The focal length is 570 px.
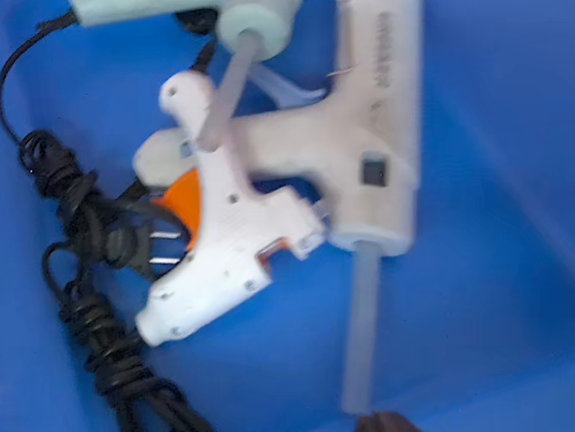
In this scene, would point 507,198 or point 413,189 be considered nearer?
point 413,189

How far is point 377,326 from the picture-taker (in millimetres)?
337

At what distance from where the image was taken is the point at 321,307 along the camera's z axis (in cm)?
33.7

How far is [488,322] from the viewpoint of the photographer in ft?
1.122

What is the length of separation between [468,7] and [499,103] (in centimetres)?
5.0

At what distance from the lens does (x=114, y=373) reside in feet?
0.949

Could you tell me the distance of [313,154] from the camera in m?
0.324

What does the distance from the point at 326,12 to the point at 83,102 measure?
0.170m

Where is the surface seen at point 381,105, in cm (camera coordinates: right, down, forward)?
(4.4, -5.5, 32.6)

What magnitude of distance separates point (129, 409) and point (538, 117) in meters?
0.240

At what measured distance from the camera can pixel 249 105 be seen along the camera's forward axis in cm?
36.2

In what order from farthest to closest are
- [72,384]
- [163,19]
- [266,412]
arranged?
[163,19]
[266,412]
[72,384]

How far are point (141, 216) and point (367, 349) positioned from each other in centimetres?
12.4

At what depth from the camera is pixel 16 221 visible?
28.4 centimetres

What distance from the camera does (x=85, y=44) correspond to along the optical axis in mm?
380

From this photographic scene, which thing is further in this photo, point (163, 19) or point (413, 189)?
point (163, 19)

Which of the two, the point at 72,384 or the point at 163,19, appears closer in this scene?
the point at 72,384

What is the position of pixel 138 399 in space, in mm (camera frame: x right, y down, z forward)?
(-76, 87, 298)

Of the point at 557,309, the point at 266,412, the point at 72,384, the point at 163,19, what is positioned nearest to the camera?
the point at 72,384

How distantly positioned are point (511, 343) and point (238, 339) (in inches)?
5.00

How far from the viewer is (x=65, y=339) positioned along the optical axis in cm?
29.3

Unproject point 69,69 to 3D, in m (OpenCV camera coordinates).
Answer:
(-0.148, -0.093, 0.373)

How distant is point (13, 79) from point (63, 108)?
4.1 cm
